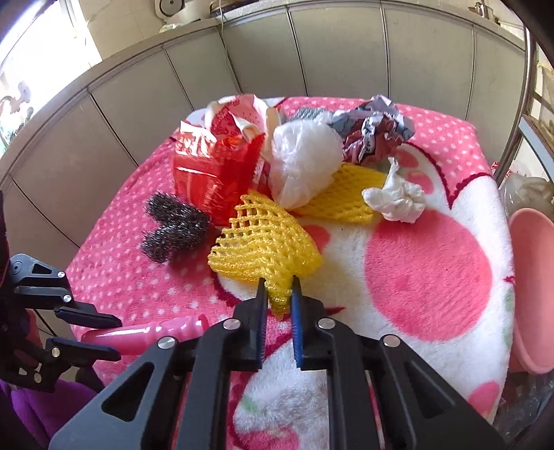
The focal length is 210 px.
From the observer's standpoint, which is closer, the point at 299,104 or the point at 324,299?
the point at 324,299

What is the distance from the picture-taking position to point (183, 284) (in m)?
0.165

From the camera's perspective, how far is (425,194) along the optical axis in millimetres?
159

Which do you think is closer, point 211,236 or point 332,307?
point 332,307

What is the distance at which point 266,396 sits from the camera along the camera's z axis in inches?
3.99

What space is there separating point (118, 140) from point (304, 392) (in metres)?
0.811

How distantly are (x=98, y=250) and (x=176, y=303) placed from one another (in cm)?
18.5

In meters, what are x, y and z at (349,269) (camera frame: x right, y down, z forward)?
(0.050, 0.029, 0.142)

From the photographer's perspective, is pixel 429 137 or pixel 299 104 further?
pixel 299 104

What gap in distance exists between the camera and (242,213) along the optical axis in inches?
5.83

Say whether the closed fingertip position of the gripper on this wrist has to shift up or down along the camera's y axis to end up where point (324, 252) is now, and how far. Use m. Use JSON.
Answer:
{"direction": "up", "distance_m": 0.019}

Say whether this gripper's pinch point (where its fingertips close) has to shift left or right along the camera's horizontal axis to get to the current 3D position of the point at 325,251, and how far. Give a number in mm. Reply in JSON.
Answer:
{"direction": "right", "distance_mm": 34}

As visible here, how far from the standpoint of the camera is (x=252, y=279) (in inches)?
5.14

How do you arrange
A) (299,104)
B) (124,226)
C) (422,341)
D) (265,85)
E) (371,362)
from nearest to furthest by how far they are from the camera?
(371,362)
(422,341)
(124,226)
(299,104)
(265,85)

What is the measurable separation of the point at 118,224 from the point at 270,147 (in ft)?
0.791

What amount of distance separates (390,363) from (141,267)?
22.2 cm

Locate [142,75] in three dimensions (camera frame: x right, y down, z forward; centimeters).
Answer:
(-49.3, -55.9, 50.6)

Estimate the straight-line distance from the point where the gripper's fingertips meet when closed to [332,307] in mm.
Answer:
38

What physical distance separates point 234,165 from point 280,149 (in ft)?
0.116

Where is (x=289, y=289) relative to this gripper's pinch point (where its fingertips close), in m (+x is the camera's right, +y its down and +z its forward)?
(0.006, -0.004, -0.016)

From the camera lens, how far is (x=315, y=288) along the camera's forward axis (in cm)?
14.0

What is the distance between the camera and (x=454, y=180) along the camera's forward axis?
0.156m

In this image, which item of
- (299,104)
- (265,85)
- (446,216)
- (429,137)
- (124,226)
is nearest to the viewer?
(446,216)

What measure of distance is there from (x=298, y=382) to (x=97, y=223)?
1.157 feet

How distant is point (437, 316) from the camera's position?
0.337ft

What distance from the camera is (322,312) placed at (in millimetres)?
89

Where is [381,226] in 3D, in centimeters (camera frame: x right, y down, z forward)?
(8.2, -0.1, 15.4)
